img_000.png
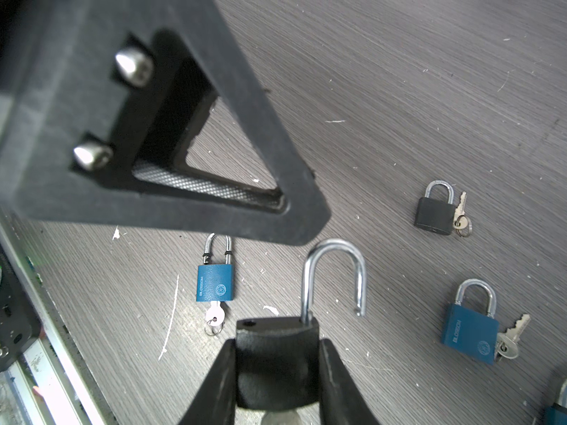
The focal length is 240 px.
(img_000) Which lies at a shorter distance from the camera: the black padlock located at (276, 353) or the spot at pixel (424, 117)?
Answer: black padlock located at (276, 353)
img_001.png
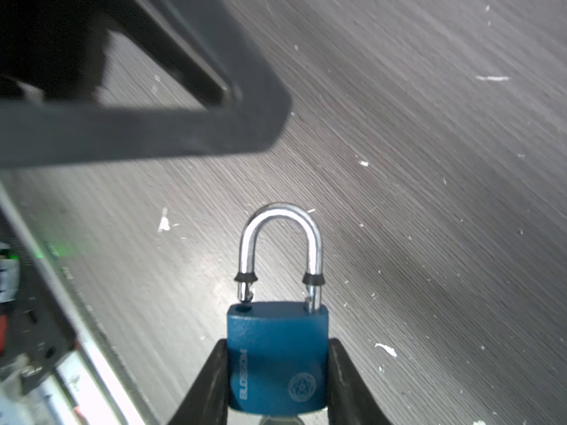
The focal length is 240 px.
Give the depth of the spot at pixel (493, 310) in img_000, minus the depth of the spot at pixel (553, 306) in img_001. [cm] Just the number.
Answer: 4.7
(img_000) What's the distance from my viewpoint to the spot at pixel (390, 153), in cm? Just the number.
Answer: 27.1
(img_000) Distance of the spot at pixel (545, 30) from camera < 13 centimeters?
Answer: No.
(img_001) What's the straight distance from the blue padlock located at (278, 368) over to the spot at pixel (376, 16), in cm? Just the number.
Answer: 26.0
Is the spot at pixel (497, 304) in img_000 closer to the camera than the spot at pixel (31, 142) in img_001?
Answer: No.
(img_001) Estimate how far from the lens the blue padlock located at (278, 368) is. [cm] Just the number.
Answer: 8.1
